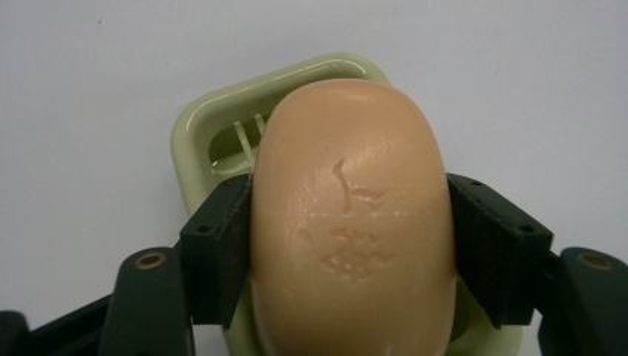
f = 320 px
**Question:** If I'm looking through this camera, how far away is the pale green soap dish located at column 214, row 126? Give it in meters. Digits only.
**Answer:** 0.123

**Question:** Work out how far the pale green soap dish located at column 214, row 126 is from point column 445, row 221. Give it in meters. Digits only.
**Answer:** 0.088

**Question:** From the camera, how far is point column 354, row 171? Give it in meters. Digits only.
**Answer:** 0.077

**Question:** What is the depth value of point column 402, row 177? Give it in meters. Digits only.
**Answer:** 0.078

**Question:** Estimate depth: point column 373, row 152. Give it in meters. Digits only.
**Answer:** 0.079

